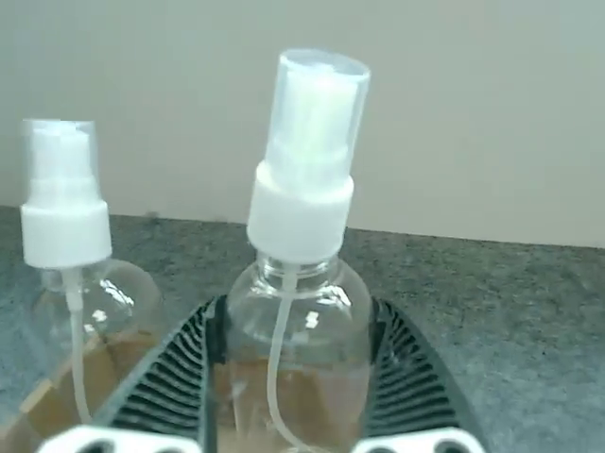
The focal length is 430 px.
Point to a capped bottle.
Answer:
(298, 275)

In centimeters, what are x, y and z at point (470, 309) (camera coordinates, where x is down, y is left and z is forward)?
(4.8, -9.1, 24.8)

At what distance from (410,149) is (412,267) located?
0.078 meters

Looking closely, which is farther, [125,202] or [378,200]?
[125,202]

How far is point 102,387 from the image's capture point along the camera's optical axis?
0.138 metres

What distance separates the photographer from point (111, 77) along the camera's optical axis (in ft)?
1.002

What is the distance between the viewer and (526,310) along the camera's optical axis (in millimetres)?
244

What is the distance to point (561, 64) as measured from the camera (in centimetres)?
23.7

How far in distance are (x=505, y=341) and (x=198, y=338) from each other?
18.0cm

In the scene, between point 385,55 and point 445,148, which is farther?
point 445,148

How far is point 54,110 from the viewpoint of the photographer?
1.086 ft

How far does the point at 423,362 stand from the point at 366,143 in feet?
0.695

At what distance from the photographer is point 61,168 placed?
0.384 feet

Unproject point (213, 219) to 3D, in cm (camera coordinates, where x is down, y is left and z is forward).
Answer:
(-0.6, 8.2, 35.2)

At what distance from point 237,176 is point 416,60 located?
15.1 cm

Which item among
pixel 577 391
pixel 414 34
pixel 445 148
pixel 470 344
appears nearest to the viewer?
pixel 577 391

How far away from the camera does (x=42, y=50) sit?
306 mm

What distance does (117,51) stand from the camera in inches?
11.55
